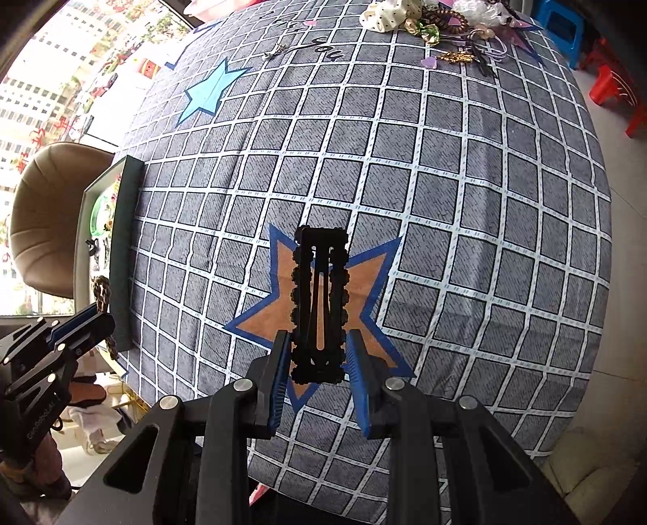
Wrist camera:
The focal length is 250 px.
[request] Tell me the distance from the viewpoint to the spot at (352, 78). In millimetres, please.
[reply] That's 191 millimetres.
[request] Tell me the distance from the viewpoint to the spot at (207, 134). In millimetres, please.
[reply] That's 245 millimetres.
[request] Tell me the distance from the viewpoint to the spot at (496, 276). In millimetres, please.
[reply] That's 150 millimetres.
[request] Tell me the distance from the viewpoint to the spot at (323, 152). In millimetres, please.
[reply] That's 197 millimetres.
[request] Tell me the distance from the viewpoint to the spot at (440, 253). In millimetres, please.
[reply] That's 166 millimetres.
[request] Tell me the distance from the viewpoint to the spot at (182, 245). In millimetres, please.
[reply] That's 244 millimetres.
